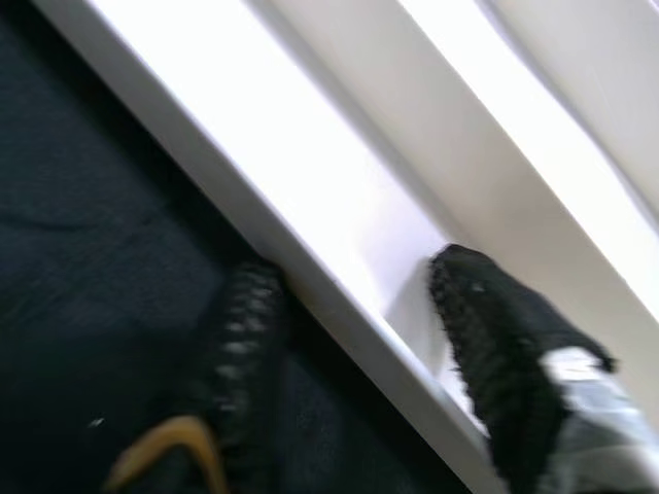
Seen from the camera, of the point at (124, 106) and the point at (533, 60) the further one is the point at (533, 60).
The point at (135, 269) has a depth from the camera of 0.09 metres.
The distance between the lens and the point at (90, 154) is 0.09 metres.
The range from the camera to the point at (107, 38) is 0.08 metres.
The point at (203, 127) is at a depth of 0.08 metres.
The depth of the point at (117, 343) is 0.08 metres.
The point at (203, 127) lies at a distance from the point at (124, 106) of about 0.03 metres.
